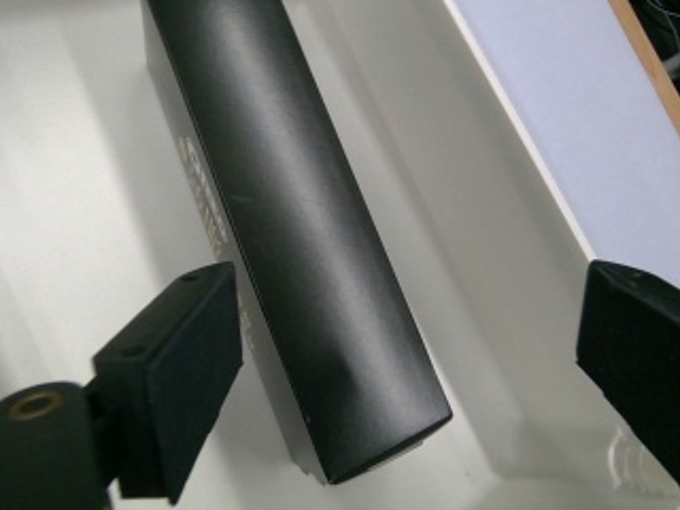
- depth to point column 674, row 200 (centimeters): 31.2
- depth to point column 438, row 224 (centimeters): 22.5
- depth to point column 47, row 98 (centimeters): 19.6
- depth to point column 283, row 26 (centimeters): 17.3
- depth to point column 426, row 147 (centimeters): 21.2
